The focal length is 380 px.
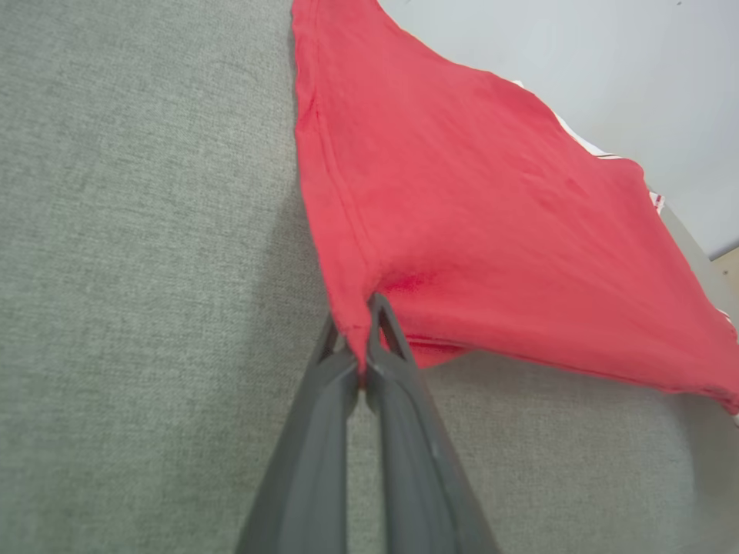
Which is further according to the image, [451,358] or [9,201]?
[451,358]

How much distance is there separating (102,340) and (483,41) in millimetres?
670

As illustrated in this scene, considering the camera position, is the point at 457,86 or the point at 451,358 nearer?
the point at 451,358

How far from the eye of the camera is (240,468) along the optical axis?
101mm

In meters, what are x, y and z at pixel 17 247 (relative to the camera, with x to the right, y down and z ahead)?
(-0.100, -0.009, 0.096)

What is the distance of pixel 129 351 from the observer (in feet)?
0.328

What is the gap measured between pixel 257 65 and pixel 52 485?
193 mm

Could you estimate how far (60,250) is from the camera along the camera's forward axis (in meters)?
0.102

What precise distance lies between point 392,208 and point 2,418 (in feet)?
0.517

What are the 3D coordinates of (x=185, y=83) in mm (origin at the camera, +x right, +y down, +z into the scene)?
(-79, -84, 155)

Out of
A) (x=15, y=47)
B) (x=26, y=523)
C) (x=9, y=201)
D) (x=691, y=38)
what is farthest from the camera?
(x=691, y=38)

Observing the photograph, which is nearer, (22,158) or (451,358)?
(22,158)

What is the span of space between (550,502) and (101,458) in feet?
0.568

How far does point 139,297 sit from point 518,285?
0.179m

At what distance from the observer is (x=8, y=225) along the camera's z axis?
98 millimetres

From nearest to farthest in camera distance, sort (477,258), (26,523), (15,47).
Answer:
(26,523), (15,47), (477,258)

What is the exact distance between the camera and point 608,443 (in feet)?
0.633

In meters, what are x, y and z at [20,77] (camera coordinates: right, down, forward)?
(-0.122, -0.071, 0.119)

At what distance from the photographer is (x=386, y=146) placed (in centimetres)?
20.8

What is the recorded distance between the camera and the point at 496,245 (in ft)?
0.689

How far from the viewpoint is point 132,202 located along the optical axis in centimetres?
11.9

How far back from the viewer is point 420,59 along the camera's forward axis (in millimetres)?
296

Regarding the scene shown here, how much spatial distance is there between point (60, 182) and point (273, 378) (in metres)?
0.093
